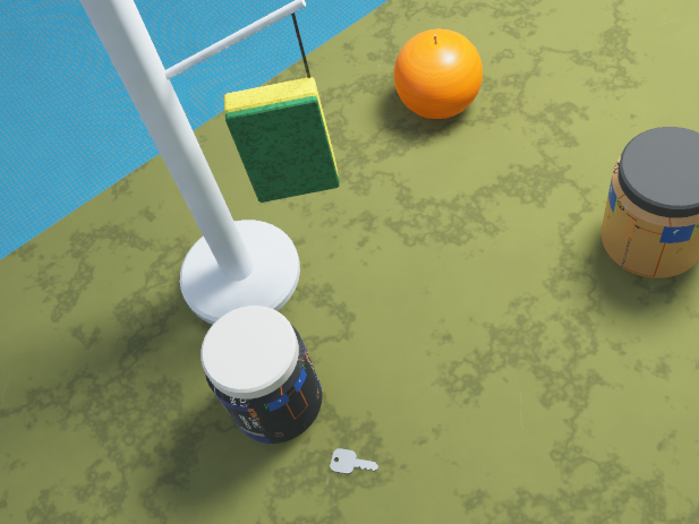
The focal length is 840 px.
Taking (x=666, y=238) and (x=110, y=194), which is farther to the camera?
(x=110, y=194)

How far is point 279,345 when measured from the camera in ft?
1.958

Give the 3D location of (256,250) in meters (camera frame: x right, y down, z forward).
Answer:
(-0.083, -0.010, 0.752)

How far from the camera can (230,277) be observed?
734 mm

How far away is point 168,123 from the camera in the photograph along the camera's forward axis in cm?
56.5

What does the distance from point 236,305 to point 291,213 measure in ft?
0.366

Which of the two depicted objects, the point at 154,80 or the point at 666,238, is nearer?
the point at 154,80

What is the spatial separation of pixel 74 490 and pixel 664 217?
507 millimetres

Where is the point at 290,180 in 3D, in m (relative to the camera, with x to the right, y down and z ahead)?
(-0.043, -0.060, 0.620)

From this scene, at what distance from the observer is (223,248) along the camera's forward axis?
27.28 inches

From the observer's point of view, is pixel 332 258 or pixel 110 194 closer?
pixel 332 258

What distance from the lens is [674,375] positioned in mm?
650

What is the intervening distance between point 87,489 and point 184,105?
1.507 meters

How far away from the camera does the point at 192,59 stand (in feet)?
1.763

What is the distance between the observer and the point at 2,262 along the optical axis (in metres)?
0.803

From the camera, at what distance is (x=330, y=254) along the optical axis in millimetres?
756

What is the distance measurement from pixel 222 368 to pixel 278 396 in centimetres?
4.4
